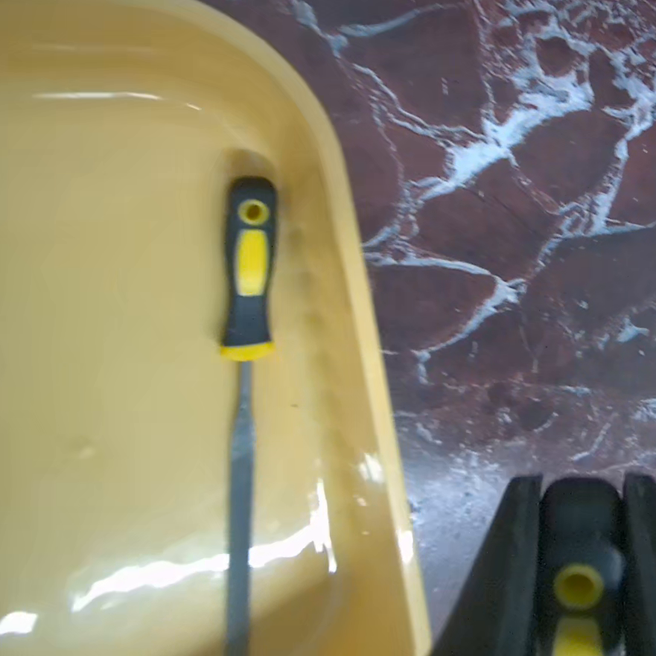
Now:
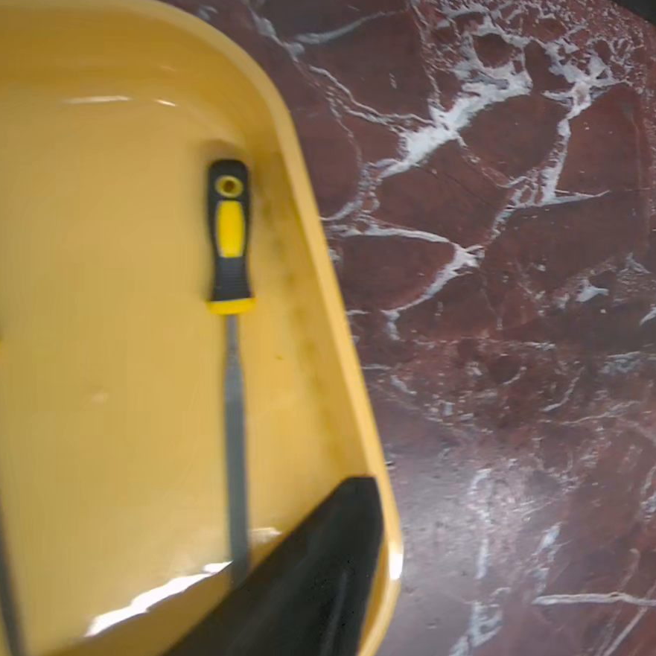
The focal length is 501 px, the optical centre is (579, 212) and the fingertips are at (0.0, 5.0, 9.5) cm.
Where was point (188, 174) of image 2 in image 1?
[205, 191]
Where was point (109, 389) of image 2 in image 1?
[98, 442]
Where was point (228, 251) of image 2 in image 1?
[247, 288]
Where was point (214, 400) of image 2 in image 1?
[220, 455]
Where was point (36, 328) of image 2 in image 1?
[9, 373]
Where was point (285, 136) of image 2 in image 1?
[325, 155]
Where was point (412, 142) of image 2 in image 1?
[460, 159]
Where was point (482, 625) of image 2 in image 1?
out of view
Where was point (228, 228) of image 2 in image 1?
[249, 262]
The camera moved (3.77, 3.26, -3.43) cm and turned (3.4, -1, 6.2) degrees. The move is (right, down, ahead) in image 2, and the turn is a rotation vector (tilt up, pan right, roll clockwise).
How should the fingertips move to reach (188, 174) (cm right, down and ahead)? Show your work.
Same point in image 1: (205, 191)
Lens distortion: small
Corrected for the turn = (205, 191) rotated by (-3.4, 1, -6.2) degrees = (219, 260)
Disparity in y = 260 - 174 = 86 px
Pixels from centre = 260 - 212 = 48 px
Depth = (focal length × move down - pixels from centre × move ahead) / disparity = (501 × 3.26 - 48 × (-3.43)) / 86 = (1633.26 - (-164.64)) / 86 = 1797.9 / 86 = 20.9 cm
Right of the camera = (x - centre x) × depth / focal length = (188 - 579) × 20.9 / 501 = -16.3 cm
Down from the camera = (y - centre y) × depth / focal length = (174 - 212) × 20.9 / 501 = -1.6 cm
From the fingertips = (right, down, depth) - fingertips = (-16.3, -1.6, 20.9) - (0.0, 5.0, 9.5) = (-16.3, -6.6, 11.4) cm
Between the fingers? no
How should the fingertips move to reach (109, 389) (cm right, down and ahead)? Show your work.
Same point in image 1: (98, 442)
Lens distortion: small
Corrected for the turn = (98, 442) rotated by (-3.4, 1, -6.2) degrees = (129, 527)
Disparity in y = 527 - 389 = 138 px
Pixels from centre = 527 - 212 = 315 px
Depth = (focal length × move down - pixels from centre × move ahead) / disparity = (501 × 3.26 - 315 × (-3.43)) / 138 = (1633.26 - (-1080.45)) / 138 = 2713.71 / 138 = 19.7 cm
Right of the camera ≈ -18.5 cm
Down from the camera ≈ 6.5 cm
From the fingertips = (right, down, depth) - fingertips = (-18.5, 6.5, 19.7) - (0.0, 5.0, 9.5) = (-18.5, 1.5, 10.2) cm
Between the fingers? no
